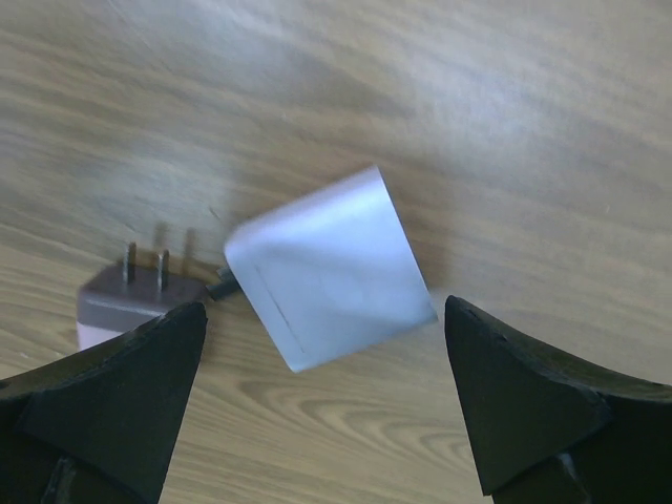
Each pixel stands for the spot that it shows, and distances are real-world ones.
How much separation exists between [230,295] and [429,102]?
10.7cm

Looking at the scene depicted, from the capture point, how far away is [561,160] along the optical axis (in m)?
0.150

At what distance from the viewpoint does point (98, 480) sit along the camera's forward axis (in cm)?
8.5

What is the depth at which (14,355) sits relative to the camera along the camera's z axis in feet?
0.603

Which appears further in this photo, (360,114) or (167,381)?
(360,114)

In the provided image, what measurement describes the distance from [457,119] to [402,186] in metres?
0.030

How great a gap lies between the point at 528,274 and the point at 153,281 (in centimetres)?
14.9

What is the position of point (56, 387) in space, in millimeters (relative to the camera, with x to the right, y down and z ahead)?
(-52, 25, 76)

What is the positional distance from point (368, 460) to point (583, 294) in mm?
128

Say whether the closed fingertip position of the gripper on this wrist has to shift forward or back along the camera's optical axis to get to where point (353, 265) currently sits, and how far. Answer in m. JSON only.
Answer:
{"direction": "back", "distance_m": 0.018}

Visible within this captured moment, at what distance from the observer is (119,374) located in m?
0.093

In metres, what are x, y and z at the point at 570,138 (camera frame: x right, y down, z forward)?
(0.083, -0.042, 0.147)

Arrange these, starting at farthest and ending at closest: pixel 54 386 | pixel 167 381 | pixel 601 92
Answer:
pixel 601 92 > pixel 167 381 > pixel 54 386

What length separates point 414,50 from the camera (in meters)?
0.137

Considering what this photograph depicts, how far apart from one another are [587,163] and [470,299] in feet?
0.220

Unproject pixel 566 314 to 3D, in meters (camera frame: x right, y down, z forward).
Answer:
(0.097, 0.025, 0.175)

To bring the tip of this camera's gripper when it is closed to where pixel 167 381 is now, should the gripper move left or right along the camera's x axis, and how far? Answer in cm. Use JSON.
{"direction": "left", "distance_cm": 4.4}

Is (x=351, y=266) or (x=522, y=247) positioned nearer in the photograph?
(x=351, y=266)

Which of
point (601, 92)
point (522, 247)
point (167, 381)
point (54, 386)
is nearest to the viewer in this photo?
point (54, 386)

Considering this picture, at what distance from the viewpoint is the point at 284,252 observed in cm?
13.0

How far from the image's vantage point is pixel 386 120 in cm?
14.5

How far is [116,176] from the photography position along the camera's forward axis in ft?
0.502

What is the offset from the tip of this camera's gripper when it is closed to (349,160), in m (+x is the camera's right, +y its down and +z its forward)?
(0.009, -0.054, 0.002)

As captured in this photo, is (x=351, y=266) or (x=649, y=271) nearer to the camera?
(x=351, y=266)

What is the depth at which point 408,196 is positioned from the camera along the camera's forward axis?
156mm

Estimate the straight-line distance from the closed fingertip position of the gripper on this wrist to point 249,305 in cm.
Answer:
4.0

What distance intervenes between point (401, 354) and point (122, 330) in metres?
0.112
